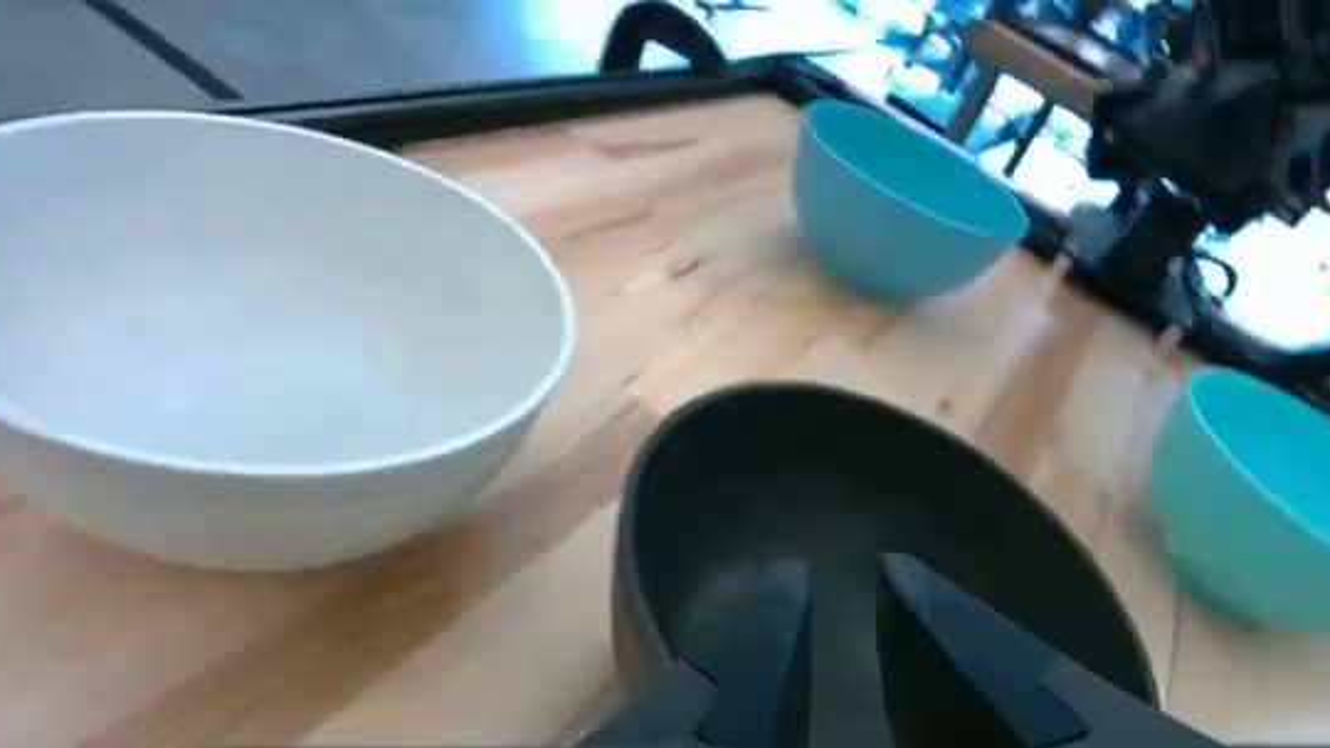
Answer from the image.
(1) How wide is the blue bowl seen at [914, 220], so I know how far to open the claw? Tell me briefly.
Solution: The estimated width of the blue bowl seen at [914, 220] is 12.5 cm.
